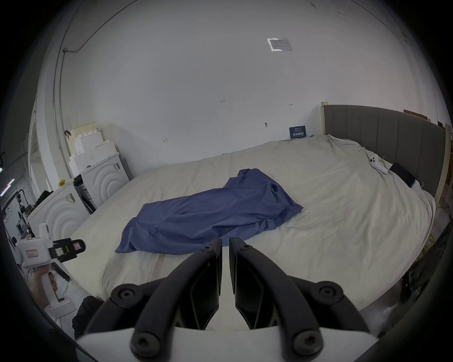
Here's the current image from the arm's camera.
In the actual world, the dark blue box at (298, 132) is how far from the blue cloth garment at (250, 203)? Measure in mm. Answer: 1077 mm.
